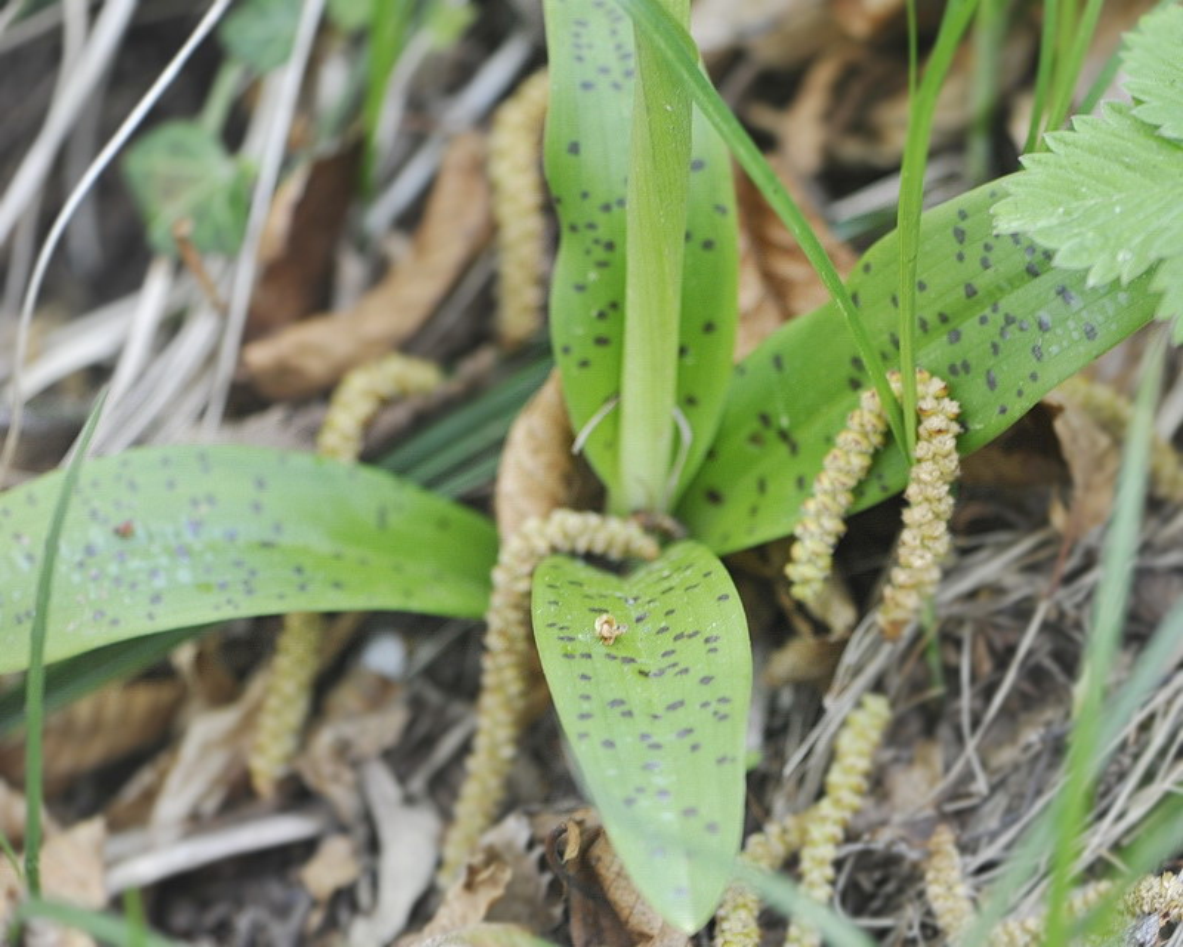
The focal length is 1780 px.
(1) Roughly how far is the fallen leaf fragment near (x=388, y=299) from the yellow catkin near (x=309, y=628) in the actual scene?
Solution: Looks like 72 mm.
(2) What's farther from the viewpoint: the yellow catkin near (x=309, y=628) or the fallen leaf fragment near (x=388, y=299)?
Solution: The fallen leaf fragment.
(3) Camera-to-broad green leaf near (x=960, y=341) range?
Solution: Roughly 231 mm.
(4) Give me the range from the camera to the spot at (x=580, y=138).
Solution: Its depth is about 253 mm.
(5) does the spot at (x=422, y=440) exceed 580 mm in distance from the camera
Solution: No
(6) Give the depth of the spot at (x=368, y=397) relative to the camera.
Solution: Approximately 301 mm.
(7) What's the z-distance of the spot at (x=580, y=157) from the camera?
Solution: 253 mm from the camera.
